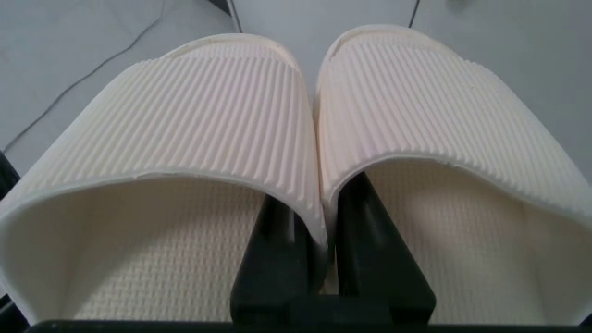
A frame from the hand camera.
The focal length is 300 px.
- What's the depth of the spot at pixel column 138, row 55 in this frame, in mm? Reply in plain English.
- Looking through the camera, the spot at pixel column 138, row 55 is about 912 millimetres away.
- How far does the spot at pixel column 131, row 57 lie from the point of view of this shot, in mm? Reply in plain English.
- The camera is separated from the spot at pixel column 131, row 57 by 917 millimetres.
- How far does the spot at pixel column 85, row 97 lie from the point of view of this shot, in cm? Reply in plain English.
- The spot at pixel column 85, row 97 is at a depth of 90.0 centimetres.
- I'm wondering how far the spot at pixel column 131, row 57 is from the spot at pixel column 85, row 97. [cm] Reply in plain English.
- The actual distance between the spot at pixel column 85, row 97 and the spot at pixel column 131, row 57 is close to 18.1 centimetres.
